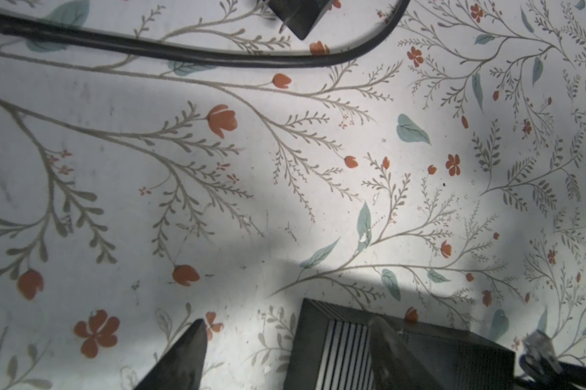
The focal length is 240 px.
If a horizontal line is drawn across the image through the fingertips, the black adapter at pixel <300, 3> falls above it.
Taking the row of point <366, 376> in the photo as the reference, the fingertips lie above it.
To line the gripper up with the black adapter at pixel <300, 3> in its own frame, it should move 0.8cm to the right and 11.6cm up.
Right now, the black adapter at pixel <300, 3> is 14.8cm from the gripper tips.
